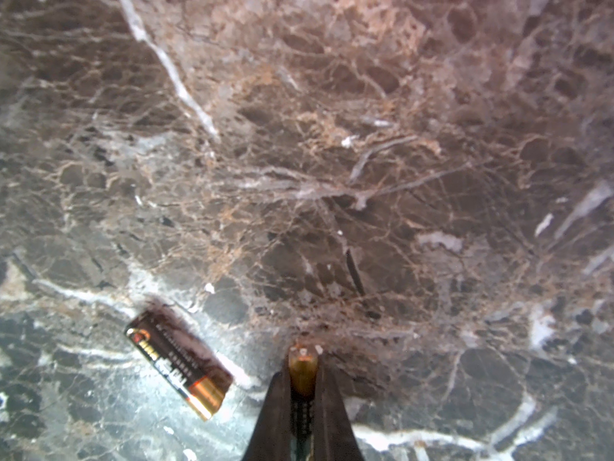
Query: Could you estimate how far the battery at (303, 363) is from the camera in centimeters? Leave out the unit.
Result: 8.7
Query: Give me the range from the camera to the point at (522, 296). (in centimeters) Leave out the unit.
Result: 9.4
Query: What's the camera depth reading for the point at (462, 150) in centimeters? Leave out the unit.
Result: 9.2
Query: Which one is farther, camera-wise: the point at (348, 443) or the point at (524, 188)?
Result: point at (524, 188)
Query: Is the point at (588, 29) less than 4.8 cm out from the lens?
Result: no
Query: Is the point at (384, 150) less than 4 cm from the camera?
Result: no
